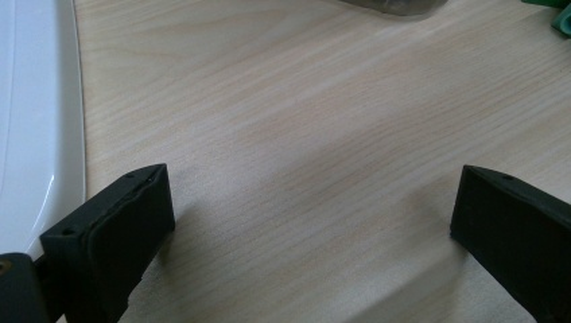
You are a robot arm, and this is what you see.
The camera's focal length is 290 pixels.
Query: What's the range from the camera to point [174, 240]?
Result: 9.8cm
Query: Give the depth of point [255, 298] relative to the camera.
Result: 9.0cm
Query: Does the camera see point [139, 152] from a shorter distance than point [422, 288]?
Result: no
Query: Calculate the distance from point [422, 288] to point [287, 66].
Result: 10.0cm
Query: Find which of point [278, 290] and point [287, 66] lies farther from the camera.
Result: point [287, 66]
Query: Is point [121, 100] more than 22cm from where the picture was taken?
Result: no
